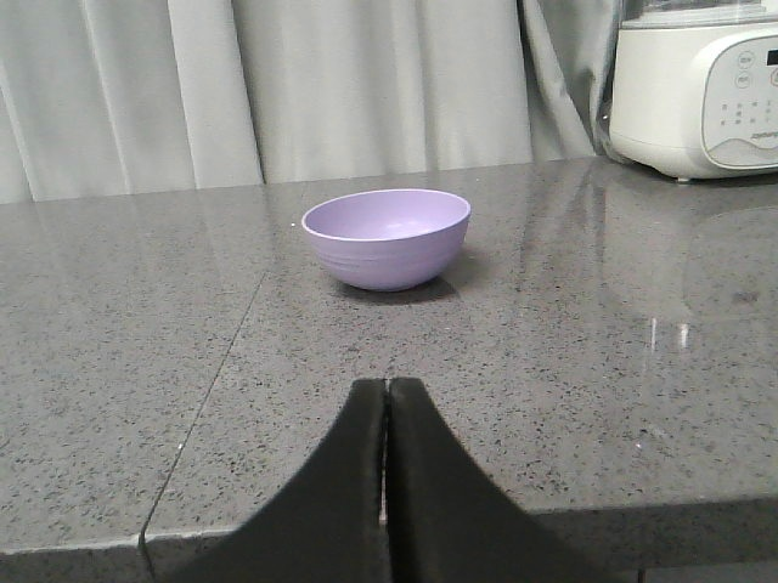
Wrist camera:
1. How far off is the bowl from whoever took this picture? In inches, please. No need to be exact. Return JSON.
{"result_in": 21}
